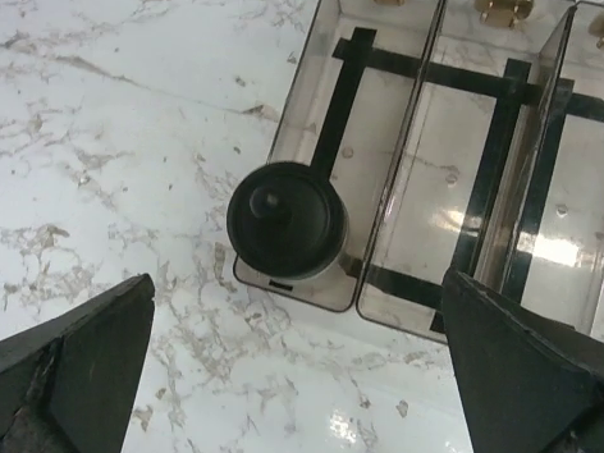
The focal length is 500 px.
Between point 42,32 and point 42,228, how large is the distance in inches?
6.89

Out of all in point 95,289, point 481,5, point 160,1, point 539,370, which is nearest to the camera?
point 539,370

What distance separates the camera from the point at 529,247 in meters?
0.349

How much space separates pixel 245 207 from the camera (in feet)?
0.858

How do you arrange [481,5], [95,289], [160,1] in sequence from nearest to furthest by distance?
[481,5] → [95,289] → [160,1]

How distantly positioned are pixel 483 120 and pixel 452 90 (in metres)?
0.033

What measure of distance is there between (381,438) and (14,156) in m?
0.366

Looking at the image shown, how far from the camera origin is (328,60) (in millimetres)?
392

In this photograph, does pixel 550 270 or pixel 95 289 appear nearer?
pixel 550 270

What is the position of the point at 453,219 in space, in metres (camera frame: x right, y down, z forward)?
(0.108, -0.005, 0.359)

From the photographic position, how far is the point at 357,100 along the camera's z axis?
384 mm

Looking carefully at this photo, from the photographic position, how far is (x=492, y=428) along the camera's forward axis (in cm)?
11.1

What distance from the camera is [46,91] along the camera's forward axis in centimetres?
42.4

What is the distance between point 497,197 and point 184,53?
0.271 m

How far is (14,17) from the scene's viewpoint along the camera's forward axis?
442mm

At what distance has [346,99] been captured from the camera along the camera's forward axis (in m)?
0.385

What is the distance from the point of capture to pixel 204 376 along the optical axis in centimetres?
36.5

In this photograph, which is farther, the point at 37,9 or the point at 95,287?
the point at 37,9

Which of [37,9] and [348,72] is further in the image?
[37,9]

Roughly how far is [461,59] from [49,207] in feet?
1.133

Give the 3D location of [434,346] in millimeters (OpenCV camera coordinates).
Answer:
(91, 83, 347)

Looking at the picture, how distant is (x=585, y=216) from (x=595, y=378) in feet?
1.033

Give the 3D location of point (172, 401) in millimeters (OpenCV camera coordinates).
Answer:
(-94, 127, 365)
